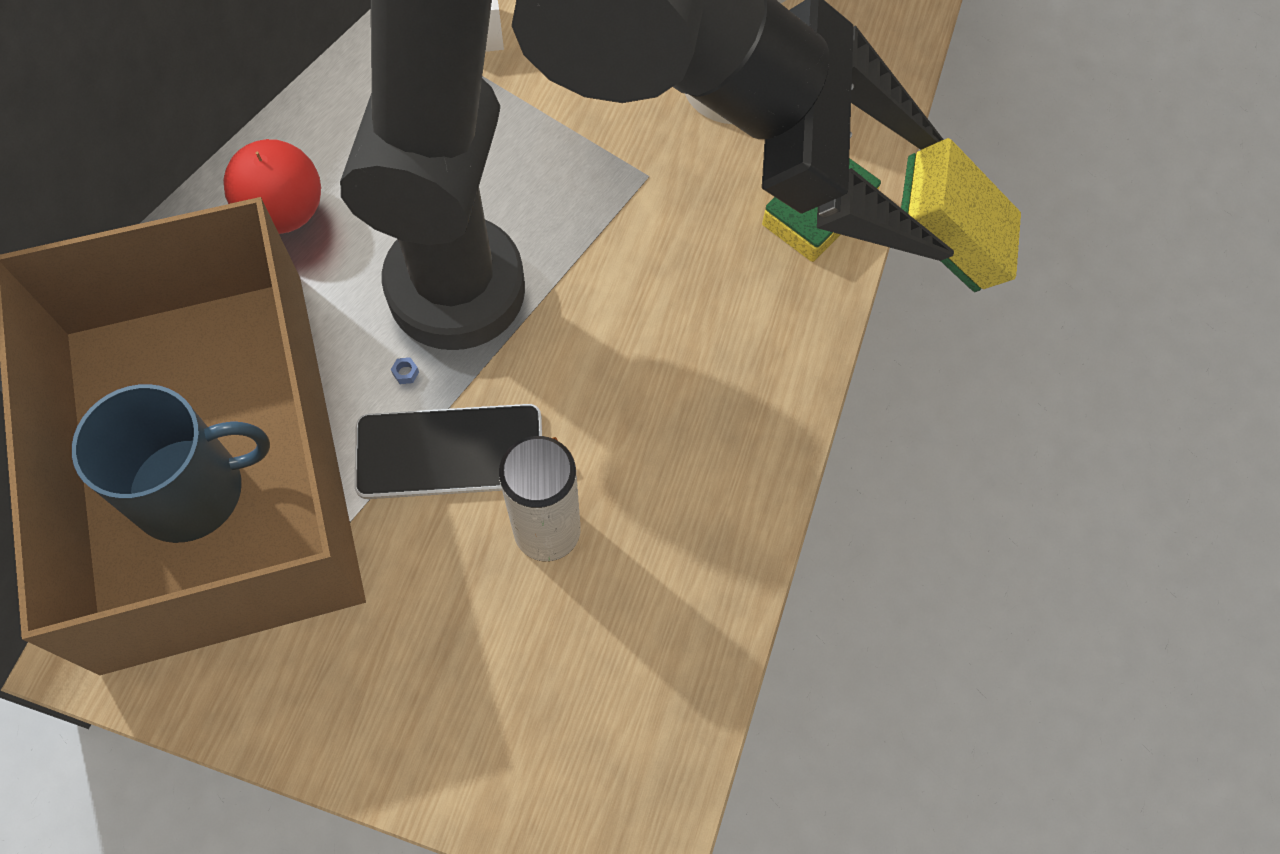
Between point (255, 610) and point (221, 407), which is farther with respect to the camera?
point (221, 407)

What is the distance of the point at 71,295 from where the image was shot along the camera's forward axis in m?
0.90

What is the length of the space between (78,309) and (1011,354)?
151.9cm

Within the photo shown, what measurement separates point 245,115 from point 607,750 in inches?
44.20

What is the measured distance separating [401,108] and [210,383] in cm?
34.9

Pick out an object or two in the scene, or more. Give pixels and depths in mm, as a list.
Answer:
- phone [438, 449]: 901 mm
- nut [402, 364]: 934 mm

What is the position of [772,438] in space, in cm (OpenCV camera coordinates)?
(11.0, 1.0, 92.2)

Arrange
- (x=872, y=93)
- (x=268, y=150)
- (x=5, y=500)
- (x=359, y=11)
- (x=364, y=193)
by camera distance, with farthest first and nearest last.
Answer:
1. (x=359, y=11)
2. (x=5, y=500)
3. (x=268, y=150)
4. (x=364, y=193)
5. (x=872, y=93)

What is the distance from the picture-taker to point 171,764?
164.3cm

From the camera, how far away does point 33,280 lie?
0.86 metres

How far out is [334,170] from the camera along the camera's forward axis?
40.03 inches

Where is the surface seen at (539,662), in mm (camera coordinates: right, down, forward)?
(-76, 178, 844)

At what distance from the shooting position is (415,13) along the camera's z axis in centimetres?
61.6

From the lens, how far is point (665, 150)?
1036mm

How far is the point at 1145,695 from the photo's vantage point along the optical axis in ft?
5.64

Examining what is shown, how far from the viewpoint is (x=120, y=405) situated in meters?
0.82

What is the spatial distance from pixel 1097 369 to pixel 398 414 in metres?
1.44

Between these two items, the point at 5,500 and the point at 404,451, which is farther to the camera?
the point at 5,500
